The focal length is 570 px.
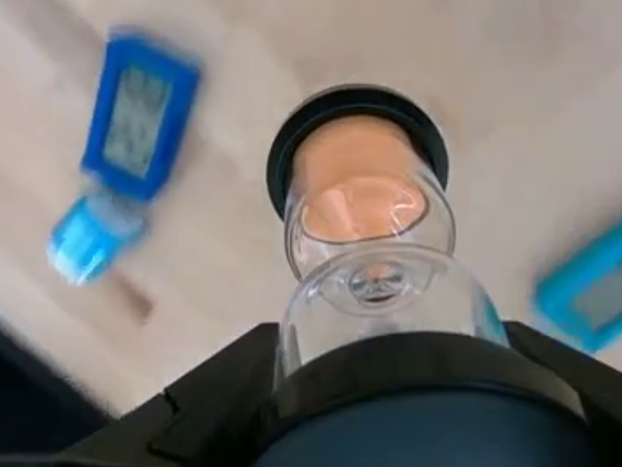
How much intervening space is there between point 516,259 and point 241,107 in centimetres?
13.2

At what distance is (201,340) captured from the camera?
12.04 inches

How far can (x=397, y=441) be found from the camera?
0.061 m

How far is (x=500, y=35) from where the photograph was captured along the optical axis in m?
0.200

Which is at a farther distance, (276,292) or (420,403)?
(276,292)

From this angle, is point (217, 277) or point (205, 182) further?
point (217, 277)

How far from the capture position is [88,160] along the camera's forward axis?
0.254m

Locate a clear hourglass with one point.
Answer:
(366, 230)

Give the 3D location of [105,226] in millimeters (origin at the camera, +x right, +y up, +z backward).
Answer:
(-93, 3, -260)

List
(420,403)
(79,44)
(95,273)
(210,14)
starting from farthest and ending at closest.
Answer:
(95,273), (79,44), (210,14), (420,403)

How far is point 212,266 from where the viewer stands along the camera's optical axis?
28.1 centimetres

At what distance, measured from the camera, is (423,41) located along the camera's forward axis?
0.208m

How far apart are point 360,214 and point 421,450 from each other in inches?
2.24

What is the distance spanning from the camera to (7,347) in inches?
13.75

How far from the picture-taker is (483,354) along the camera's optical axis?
6.3cm

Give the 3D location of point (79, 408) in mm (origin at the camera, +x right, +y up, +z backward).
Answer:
(-145, -110, -357)

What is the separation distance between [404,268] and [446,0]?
14.6 cm
